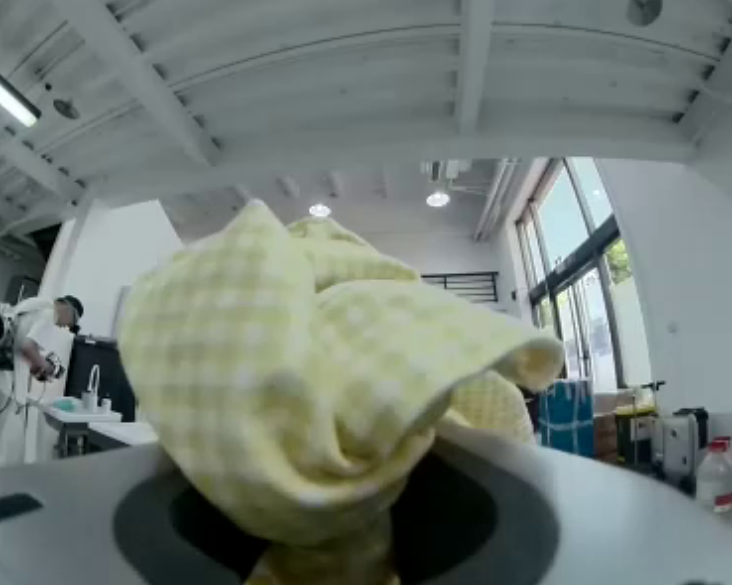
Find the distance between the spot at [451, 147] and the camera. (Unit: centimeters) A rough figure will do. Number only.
192
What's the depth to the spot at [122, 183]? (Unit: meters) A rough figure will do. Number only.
2.31
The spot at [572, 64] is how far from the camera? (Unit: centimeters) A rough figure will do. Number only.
144
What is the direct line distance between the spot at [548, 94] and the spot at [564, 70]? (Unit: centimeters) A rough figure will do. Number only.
21
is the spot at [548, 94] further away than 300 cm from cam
nope
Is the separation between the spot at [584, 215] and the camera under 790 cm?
yep
